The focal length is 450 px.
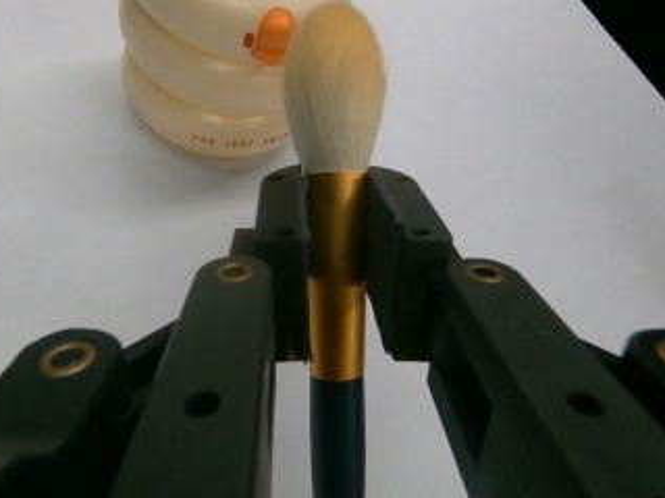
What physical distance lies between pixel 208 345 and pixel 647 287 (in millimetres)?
347

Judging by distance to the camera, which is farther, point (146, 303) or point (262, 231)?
point (146, 303)

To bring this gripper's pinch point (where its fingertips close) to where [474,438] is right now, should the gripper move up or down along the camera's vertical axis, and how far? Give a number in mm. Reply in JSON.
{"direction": "down", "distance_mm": 35}

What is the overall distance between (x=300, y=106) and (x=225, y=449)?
0.08 meters

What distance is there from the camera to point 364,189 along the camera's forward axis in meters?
0.11

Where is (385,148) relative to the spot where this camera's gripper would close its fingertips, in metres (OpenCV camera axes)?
(0.035, -0.061, 0.188)

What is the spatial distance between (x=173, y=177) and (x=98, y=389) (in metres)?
0.19

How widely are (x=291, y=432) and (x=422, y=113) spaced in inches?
9.37

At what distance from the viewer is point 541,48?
438 millimetres

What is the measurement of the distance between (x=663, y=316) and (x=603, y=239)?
0.203 feet

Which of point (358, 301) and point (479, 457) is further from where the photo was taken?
point (358, 301)

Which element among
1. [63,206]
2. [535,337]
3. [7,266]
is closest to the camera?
[535,337]

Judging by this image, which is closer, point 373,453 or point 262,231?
point 262,231

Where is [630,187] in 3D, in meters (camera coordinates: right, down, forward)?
(0.239, -0.049, 0.372)

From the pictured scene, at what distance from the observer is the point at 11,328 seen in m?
0.17

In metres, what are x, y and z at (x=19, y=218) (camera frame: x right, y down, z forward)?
(-0.139, -0.013, 0.192)

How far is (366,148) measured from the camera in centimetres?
10.9

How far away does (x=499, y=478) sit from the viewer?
0.06 metres

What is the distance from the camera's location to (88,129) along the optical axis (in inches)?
8.91

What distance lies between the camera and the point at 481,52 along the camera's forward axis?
0.40m

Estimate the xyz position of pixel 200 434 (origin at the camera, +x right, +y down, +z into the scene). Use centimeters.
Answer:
(-1.4, 2.0, 4.9)

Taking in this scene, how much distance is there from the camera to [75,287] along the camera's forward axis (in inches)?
7.33

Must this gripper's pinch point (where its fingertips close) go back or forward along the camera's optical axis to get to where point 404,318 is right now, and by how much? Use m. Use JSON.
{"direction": "back", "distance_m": 0.017}

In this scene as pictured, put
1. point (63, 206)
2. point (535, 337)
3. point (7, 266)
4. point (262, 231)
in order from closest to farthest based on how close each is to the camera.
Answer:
1. point (535, 337)
2. point (262, 231)
3. point (7, 266)
4. point (63, 206)

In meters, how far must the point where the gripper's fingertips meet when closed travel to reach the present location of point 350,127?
0.02

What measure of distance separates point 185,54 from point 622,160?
36.4 cm

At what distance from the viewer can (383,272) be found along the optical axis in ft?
0.32
